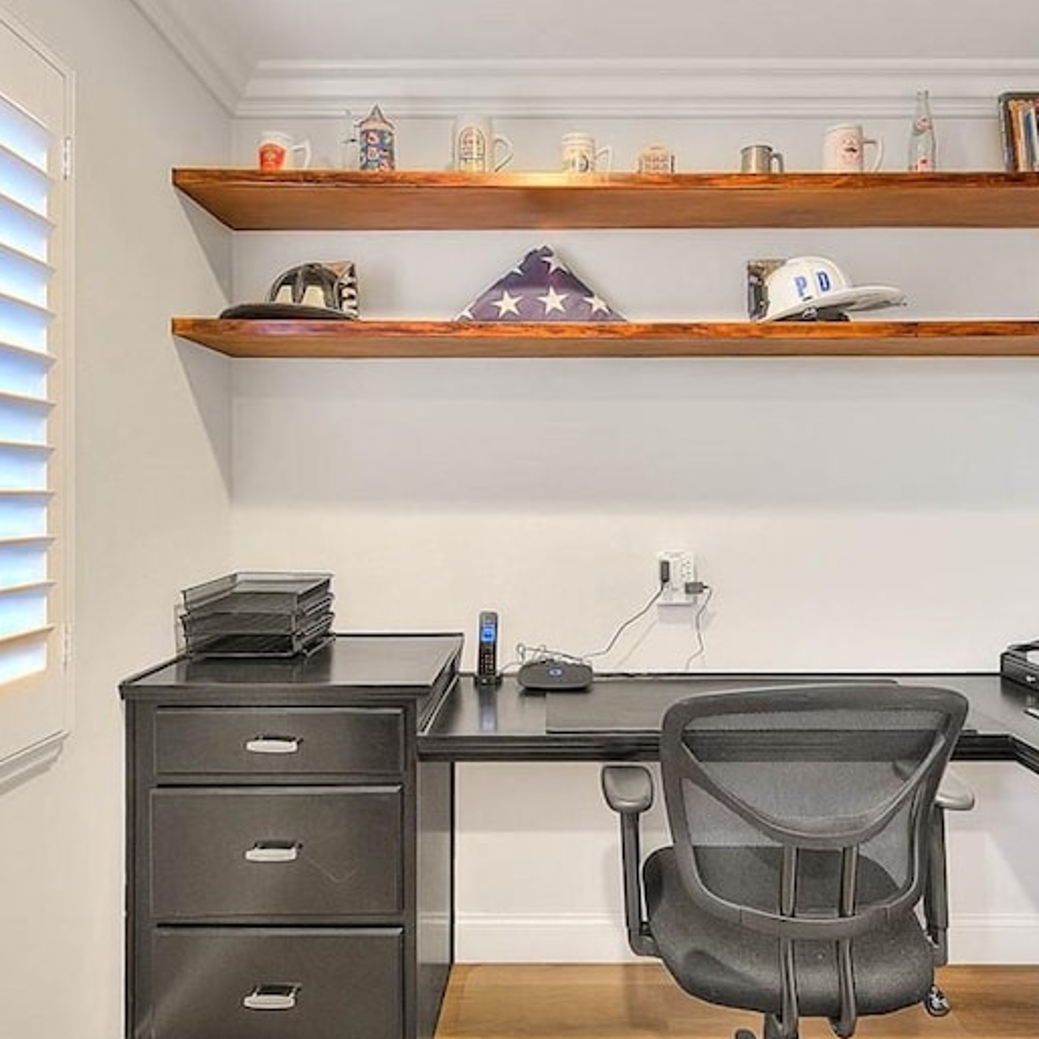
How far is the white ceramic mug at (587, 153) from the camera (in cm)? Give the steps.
Opposite edges: (560, 153), (613, 153)
Real span ≈ 12.7 cm
Apparent span = 613 − 560 = 53 px
Focal length ≈ 1040 px
Distance = focal length × real span ÷ apparent span = 1040 × 12.7 ÷ 53 = 249.2 cm
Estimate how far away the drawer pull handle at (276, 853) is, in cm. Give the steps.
Opposite edges: (244, 853), (300, 853)
Real span ≈ 11.7 cm
Apparent span = 300 − 244 = 56 px
Distance = focal length × real span ÷ apparent span = 1040 × 11.7 ÷ 56 = 217.3 cm
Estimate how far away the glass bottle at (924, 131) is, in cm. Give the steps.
Opposite edges: (922, 91), (922, 172)
Real span ≈ 20.6 cm
Apparent span = 172 − 91 = 81 px
Distance = focal length × real span ÷ apparent span = 1040 × 20.6 ÷ 81 = 264.5 cm
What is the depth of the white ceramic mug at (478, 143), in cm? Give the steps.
Opposite edges: (452, 147), (512, 147)
Real span ≈ 14.6 cm
Apparent span = 512 − 452 = 60 px
Distance = focal length × real span ÷ apparent span = 1040 × 14.6 ÷ 60 = 253.1 cm
